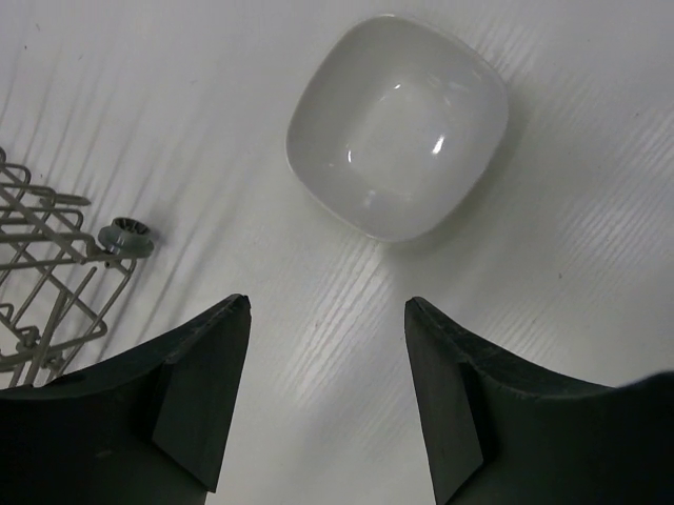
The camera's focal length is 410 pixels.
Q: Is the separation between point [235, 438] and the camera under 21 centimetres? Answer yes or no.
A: No
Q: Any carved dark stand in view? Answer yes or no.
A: No
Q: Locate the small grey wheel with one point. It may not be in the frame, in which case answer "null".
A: [127, 237]
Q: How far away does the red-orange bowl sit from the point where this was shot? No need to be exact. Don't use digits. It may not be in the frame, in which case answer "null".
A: null
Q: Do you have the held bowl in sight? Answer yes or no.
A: No
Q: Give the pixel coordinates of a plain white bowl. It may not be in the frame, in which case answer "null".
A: [399, 126]
